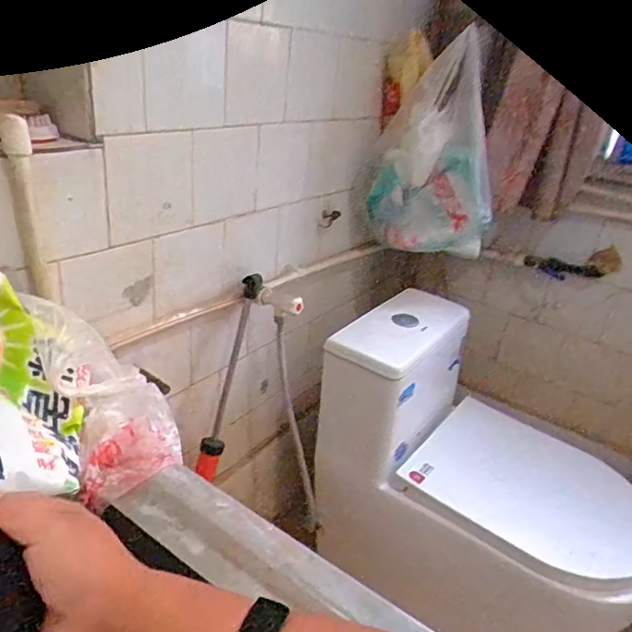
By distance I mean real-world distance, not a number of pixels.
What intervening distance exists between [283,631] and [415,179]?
0.824 meters

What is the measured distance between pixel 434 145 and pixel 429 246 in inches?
7.98

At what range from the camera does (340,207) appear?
1.098m

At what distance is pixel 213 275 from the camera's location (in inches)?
35.20

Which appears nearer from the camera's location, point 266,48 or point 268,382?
point 266,48

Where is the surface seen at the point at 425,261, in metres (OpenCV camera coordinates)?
(0.247, -0.124, 1.208)

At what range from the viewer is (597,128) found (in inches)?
33.41

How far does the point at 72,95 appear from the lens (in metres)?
0.634

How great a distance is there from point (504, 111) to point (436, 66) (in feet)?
0.566

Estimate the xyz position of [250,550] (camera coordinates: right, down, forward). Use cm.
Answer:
(-5.5, 19.9, 45.4)

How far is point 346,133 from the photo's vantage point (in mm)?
1043

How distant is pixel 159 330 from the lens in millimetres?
841

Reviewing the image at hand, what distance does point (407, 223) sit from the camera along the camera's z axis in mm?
1045

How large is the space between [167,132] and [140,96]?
0.060m

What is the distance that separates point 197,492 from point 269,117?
58.2 centimetres

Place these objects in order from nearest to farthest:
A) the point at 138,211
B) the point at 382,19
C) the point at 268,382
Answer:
the point at 138,211, the point at 382,19, the point at 268,382

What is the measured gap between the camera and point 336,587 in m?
0.432

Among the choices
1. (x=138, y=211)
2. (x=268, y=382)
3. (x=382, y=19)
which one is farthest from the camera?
(x=268, y=382)

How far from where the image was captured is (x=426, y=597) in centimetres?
113.4

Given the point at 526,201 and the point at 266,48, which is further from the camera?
the point at 526,201

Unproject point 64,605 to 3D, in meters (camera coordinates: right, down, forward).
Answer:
(-0.147, 0.170, 0.314)

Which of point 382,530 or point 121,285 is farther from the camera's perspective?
point 382,530

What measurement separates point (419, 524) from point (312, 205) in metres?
0.644
